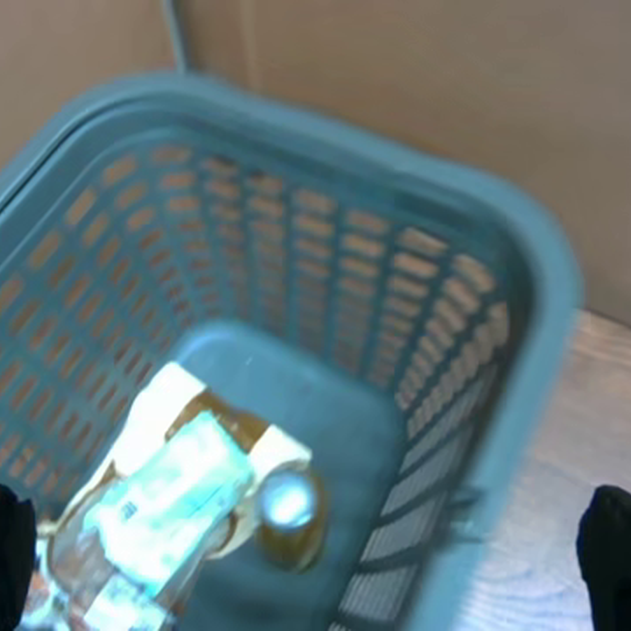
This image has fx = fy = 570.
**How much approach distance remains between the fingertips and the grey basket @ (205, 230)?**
~34.4 cm

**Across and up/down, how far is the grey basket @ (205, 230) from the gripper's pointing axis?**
5.9 cm to the left, 5.9 cm down

